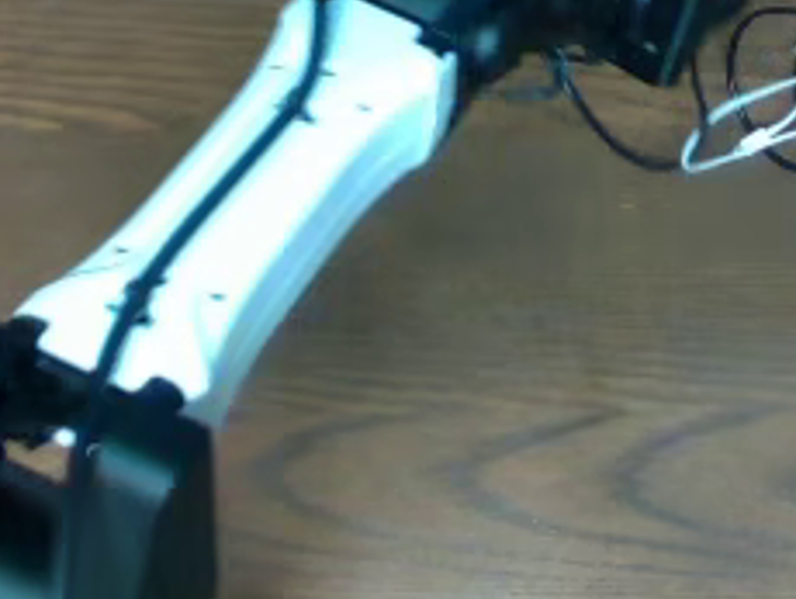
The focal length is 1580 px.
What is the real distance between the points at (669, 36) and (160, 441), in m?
0.344
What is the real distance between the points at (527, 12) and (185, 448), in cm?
23.6
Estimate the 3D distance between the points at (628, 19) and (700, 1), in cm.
3.3
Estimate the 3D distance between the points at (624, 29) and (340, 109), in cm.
21.2
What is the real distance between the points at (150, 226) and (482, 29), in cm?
15.0
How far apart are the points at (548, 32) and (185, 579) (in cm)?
30.3
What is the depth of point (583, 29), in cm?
69.1
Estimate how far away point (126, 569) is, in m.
0.449
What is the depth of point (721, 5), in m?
0.781
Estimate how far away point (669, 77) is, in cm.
70.6
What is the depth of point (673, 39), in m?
0.703
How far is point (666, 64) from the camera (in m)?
0.706
